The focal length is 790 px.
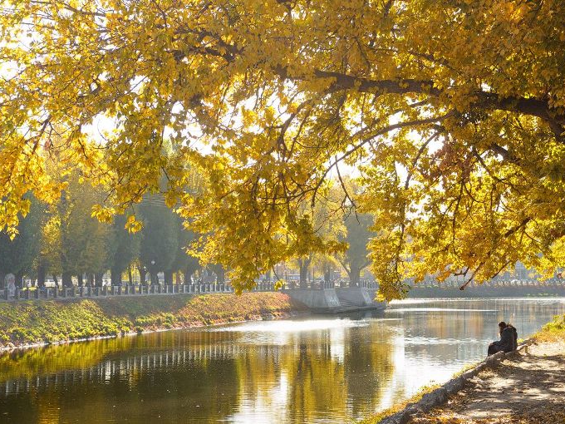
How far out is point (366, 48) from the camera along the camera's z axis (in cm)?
1127

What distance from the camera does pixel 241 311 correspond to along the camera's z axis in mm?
63981

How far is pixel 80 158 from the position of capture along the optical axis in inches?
519

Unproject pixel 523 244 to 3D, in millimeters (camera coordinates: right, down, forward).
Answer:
(5304, 705, 17293)

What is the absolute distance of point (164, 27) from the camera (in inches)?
440

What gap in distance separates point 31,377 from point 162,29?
2136 centimetres

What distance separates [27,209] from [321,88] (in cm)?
484

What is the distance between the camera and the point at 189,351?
128 feet

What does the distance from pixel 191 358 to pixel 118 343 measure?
8.08 m

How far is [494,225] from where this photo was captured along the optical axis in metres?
16.0

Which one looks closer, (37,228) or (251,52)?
(251,52)

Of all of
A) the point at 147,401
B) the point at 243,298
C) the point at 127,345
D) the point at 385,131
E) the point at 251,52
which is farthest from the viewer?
the point at 243,298

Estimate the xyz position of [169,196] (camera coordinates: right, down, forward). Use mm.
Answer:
(-1529, -209, 10742)

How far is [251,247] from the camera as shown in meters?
11.2

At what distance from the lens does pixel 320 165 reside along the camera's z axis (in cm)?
1453

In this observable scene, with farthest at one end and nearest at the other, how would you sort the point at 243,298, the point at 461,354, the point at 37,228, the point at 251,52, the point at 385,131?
the point at 243,298, the point at 37,228, the point at 461,354, the point at 385,131, the point at 251,52

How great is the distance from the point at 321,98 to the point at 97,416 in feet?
45.6

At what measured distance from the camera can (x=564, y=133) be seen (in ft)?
41.1

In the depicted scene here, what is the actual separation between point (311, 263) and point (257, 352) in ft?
134

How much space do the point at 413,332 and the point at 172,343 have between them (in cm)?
1471

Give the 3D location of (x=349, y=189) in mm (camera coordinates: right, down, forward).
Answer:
(5858, -2001, 68964)

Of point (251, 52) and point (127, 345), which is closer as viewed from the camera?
point (251, 52)

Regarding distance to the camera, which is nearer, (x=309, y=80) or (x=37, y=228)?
(x=309, y=80)
